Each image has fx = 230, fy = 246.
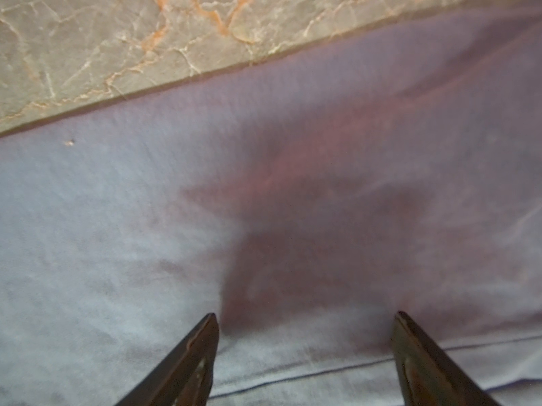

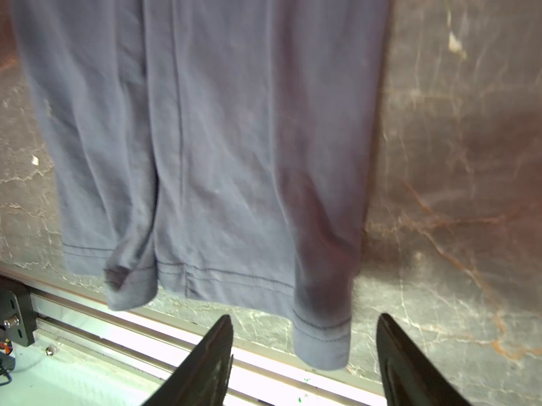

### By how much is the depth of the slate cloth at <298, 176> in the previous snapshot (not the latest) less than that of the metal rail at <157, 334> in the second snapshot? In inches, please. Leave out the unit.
4.1

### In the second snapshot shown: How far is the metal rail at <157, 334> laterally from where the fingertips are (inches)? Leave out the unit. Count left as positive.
+4.9

